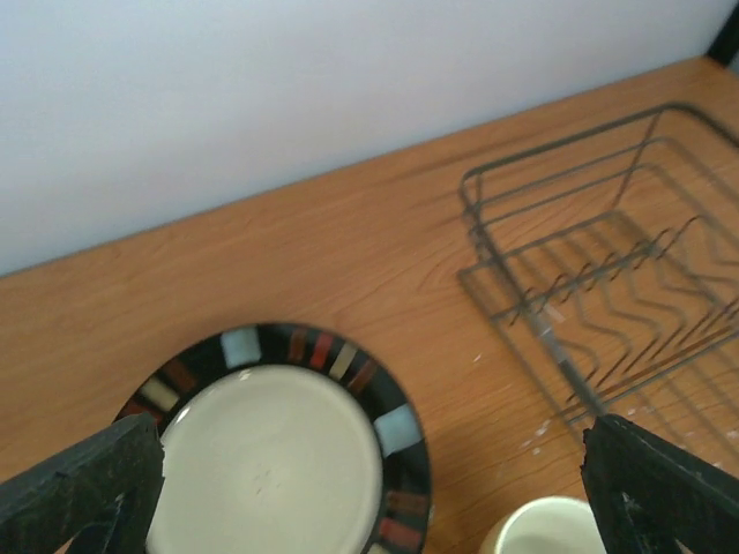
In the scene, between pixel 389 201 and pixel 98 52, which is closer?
pixel 98 52

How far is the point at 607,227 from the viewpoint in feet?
1.620

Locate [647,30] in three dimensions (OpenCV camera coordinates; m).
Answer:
(0.383, -0.337, 0.608)

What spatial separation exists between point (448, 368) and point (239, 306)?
211 mm

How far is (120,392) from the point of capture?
0.400 metres

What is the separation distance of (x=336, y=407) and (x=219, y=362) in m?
0.096

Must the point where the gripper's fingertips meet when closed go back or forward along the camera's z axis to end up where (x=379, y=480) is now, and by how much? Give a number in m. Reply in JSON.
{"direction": "forward", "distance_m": 0.208}

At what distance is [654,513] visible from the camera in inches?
2.83

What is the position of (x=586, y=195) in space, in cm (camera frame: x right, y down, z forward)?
(25.6, -9.6, 52.2)

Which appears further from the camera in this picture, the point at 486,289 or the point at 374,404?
the point at 486,289

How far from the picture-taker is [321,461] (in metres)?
0.313

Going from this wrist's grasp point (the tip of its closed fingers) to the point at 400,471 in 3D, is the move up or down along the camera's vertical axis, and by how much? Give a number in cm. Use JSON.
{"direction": "down", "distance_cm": 9.4}

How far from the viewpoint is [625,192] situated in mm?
524

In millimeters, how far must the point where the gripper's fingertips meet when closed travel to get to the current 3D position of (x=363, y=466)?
235

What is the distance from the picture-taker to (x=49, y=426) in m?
0.383

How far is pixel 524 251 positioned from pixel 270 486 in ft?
1.106

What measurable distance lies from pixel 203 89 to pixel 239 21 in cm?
7.0

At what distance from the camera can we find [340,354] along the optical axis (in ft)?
1.129

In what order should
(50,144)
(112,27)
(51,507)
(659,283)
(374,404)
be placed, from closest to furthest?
(51,507)
(374,404)
(112,27)
(50,144)
(659,283)

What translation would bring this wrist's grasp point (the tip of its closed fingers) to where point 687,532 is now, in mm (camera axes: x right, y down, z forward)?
(45, 2, -31)

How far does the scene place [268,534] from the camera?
11.35 inches

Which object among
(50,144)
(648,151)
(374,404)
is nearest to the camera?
(374,404)

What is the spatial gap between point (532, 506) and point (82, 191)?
0.475 m

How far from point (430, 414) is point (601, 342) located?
17.7 centimetres

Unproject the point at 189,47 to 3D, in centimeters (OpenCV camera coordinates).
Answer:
(-15.2, -19.9, 38.7)

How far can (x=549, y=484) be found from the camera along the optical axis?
0.350 m

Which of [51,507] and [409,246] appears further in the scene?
[409,246]
